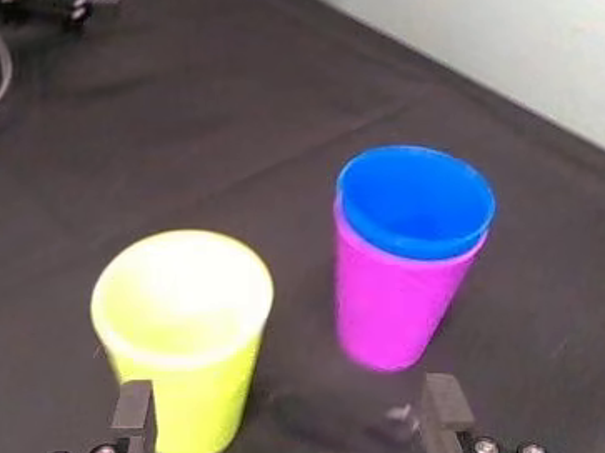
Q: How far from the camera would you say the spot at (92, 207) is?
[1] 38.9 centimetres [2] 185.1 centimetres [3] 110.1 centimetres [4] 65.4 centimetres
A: 1
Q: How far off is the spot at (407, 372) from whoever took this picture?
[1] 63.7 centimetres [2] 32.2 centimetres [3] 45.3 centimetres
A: 2
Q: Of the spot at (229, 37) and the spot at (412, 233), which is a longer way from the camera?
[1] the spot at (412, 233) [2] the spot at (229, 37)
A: 2
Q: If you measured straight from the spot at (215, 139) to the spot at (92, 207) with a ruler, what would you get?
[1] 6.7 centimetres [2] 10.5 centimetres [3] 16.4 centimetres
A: 2
